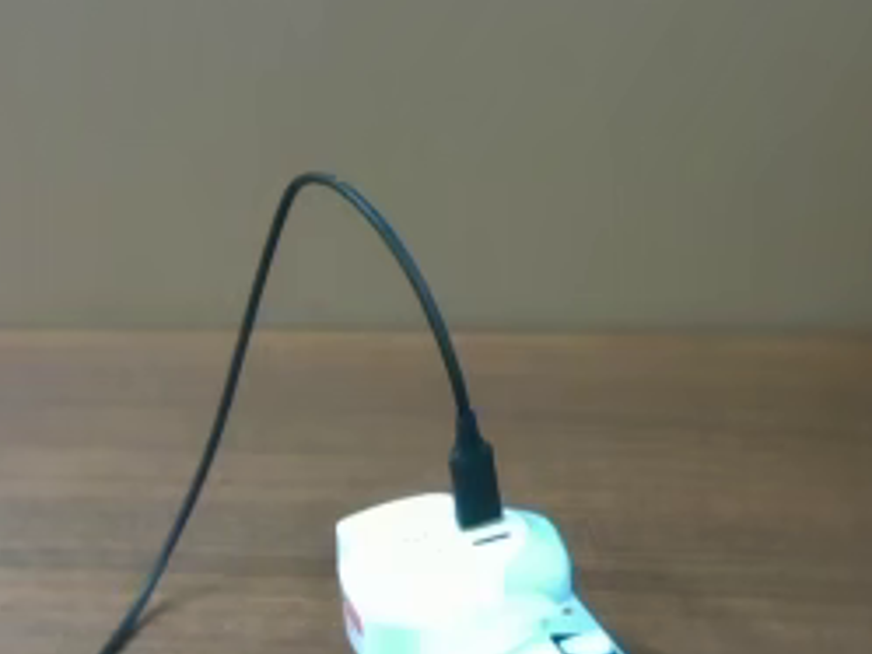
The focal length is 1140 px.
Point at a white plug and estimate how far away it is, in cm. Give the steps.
Pixel: (457, 592)
Edge pixels: (346, 614), (562, 543)
Apparent size = √((562 − 346)² + (614 − 543)²) = 227 px
Physical size ≈ 7.0 cm
Distance = focal length × physical size ÷ apparent size = 1140 × 7.0 ÷ 227 = 35.2 cm
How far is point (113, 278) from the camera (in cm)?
65.7
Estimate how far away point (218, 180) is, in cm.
62.8
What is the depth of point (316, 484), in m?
0.50
